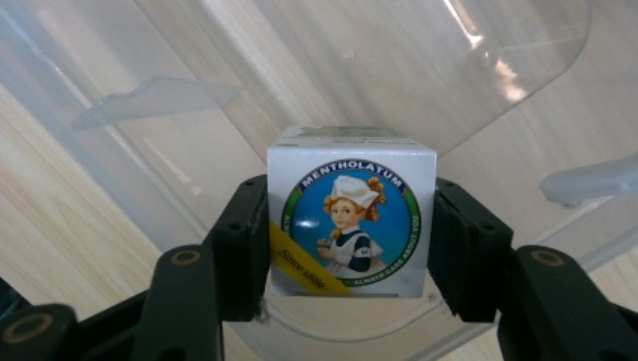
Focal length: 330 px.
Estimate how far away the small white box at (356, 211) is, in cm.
9.0
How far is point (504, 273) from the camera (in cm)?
7.2
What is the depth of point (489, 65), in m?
0.166
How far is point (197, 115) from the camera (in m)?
0.173
